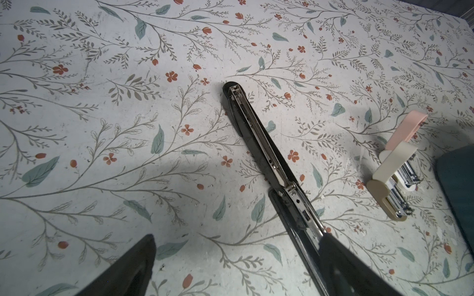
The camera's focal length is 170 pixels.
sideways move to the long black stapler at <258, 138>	28 millimetres to the right
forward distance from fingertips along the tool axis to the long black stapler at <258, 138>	121 millimetres
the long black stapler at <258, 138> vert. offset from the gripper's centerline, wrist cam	8 millimetres up
